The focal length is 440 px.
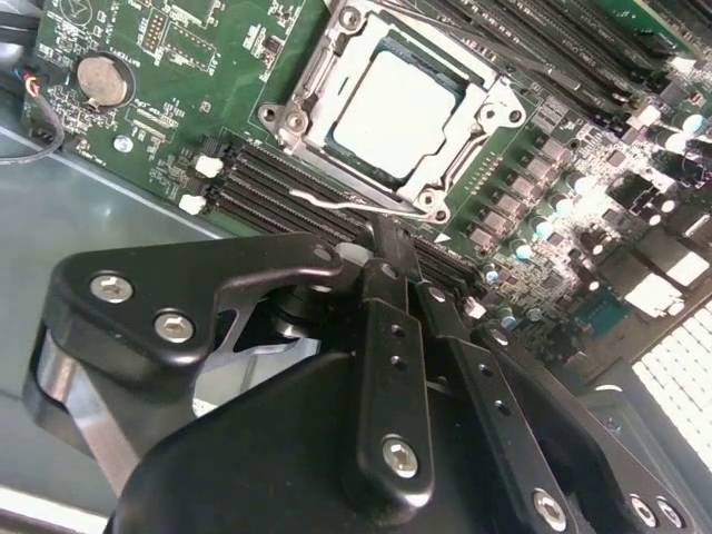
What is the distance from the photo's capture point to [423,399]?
76 millimetres

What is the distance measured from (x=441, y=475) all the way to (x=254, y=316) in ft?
0.190

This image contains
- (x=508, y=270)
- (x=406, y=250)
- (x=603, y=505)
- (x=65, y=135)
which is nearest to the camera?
(x=603, y=505)

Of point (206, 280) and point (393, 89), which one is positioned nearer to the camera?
point (206, 280)

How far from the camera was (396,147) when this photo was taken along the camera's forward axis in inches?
7.77

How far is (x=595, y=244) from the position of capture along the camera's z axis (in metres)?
0.218

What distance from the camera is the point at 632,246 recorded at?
0.751 ft

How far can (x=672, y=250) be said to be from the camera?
20.8 cm

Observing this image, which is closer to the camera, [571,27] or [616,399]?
[571,27]

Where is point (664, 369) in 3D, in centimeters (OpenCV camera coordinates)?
(14.7, 5.0, 20.7)

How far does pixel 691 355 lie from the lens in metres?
0.199

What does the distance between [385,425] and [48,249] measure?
152mm

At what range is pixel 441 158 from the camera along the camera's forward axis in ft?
0.661

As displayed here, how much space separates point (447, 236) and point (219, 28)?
0.466 feet

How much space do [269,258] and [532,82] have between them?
154mm

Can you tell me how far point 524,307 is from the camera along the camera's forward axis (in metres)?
0.251

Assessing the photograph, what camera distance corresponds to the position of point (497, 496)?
0.067 meters

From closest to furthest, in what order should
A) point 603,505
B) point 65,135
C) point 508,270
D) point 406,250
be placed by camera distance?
point 603,505 < point 406,250 < point 65,135 < point 508,270

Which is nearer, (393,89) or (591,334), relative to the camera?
(393,89)

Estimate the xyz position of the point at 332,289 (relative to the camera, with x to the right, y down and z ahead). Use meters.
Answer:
(-0.006, 0.006, 0.111)

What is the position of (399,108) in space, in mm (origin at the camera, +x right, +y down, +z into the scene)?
(20, -67, 189)

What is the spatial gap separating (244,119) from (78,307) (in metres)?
0.153

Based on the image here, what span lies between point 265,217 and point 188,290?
14.8 cm
